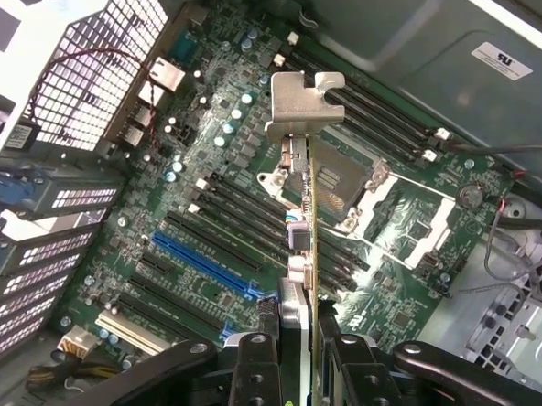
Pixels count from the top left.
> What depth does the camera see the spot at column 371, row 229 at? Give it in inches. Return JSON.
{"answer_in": 12.0}
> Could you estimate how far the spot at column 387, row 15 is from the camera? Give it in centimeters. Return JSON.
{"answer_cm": 21.9}
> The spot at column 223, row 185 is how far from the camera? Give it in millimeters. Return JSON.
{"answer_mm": 301}
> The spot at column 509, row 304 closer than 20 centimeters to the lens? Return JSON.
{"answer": false}
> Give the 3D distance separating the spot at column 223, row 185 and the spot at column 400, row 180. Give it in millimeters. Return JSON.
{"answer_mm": 150}
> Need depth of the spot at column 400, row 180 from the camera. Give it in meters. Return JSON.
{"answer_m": 0.305}
